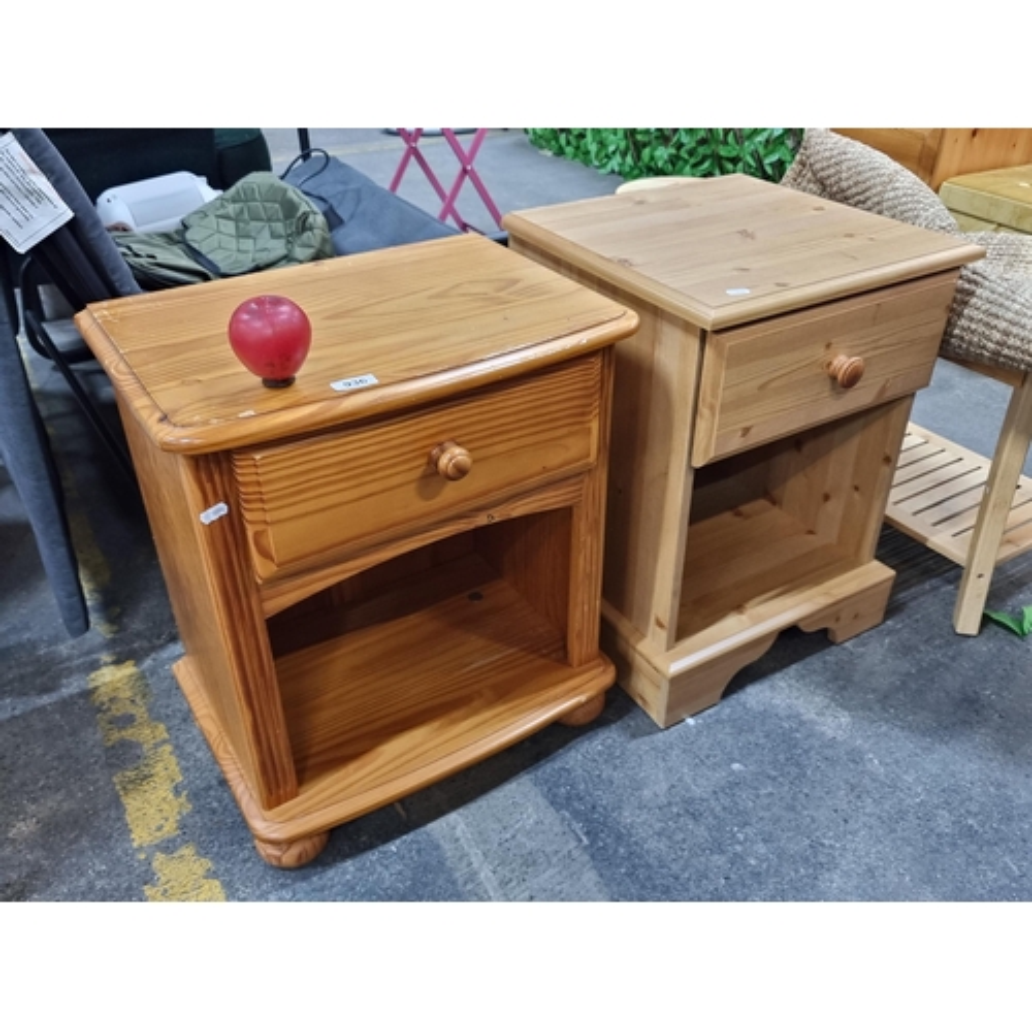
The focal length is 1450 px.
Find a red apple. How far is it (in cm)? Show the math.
Pixel: (271, 337)
Edges: (256, 298), (287, 384)
Apparent span = sqrt((287 - 256)^2 + (384 - 298)^2) = 91 px
Physical span ≈ 8.1 cm
Distance from the camera = focal length * physical span / apparent span = 1450 * 8.1 / 91 = 129.1 cm
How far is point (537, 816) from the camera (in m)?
1.624
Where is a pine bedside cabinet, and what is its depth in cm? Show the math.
Pixel: (376, 521)
Edges: (314, 855), (407, 248)
Apparent span = sqrt((407 - 314)^2 + (855 - 248)^2) = 614 px
Physical span ≈ 62.0 cm
Distance from the camera = focal length * physical span / apparent span = 1450 * 62.0 / 614 = 146.4 cm
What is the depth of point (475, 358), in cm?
137.2
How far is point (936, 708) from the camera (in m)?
1.768
